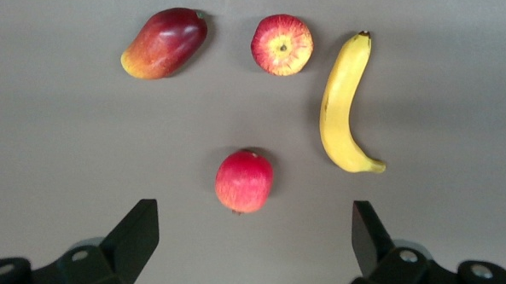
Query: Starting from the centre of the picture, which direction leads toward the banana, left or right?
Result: right
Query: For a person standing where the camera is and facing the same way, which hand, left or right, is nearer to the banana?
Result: right
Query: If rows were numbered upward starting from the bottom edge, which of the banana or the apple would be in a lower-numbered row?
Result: the banana
